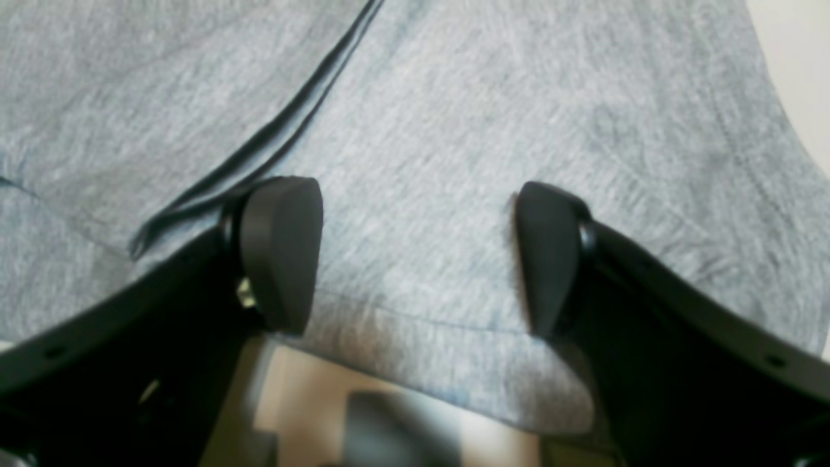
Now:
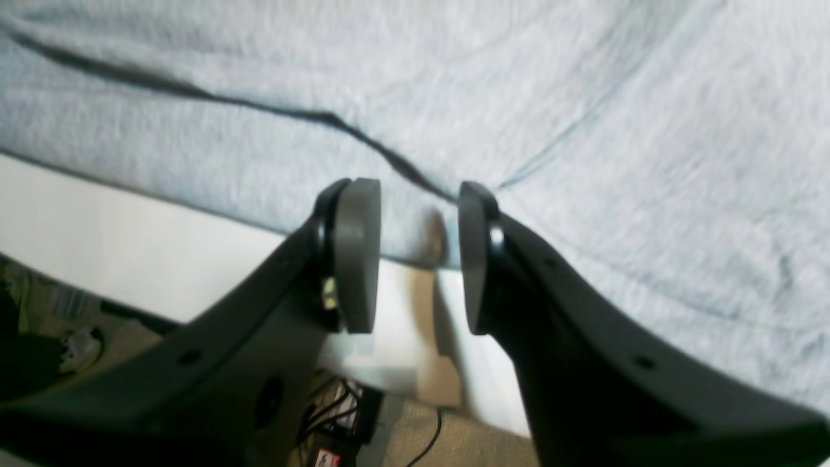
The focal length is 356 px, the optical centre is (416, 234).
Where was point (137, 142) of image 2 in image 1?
out of view
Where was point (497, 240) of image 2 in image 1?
moved
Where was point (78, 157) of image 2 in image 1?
out of view
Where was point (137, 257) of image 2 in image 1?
out of view
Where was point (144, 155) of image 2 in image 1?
out of view
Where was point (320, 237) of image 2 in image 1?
on the gripper
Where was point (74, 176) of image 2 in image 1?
out of view
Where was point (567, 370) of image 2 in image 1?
on the gripper
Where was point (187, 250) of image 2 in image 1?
out of view
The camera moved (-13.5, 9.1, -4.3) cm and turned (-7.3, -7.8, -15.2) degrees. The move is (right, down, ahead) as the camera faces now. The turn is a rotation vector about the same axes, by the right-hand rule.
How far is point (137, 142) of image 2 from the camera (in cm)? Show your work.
Match in image 1: out of view, so can't triangulate
Estimated depth ~ 16.3 cm
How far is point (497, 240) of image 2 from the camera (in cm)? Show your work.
Match in image 1: it moved, so can't triangulate
Estimated depth ~ 8.6 cm
